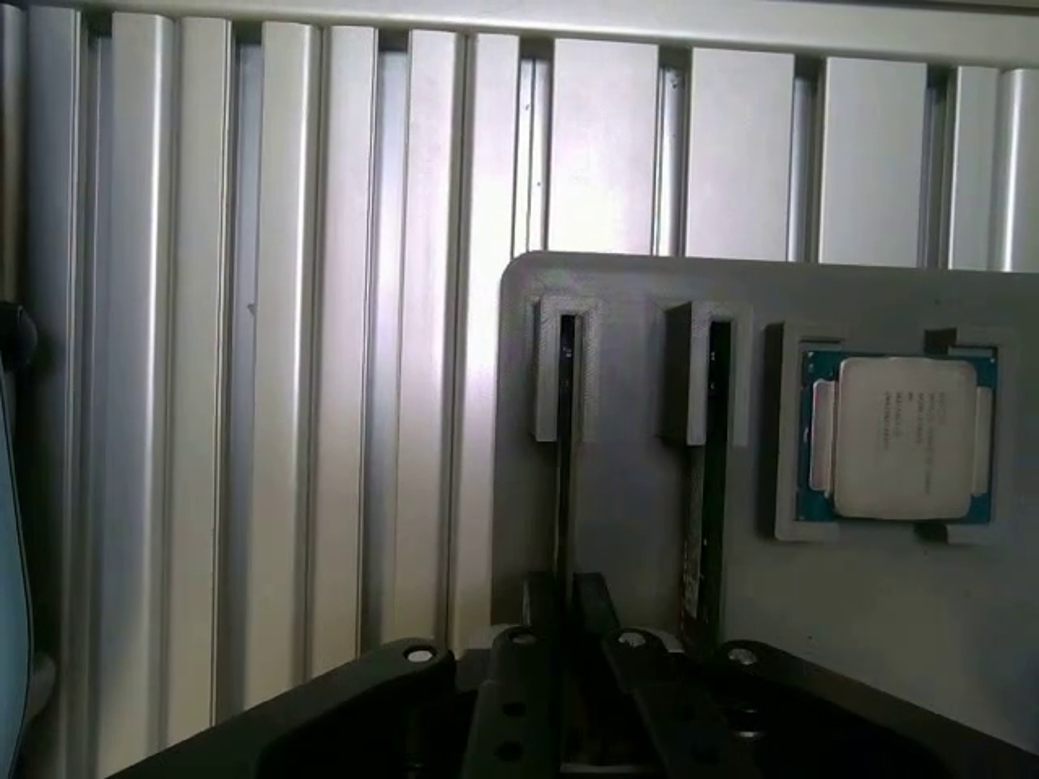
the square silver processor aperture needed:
3.9 centimeters
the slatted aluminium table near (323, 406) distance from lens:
17.9 centimeters
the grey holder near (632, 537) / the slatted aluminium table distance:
9.3 centimeters
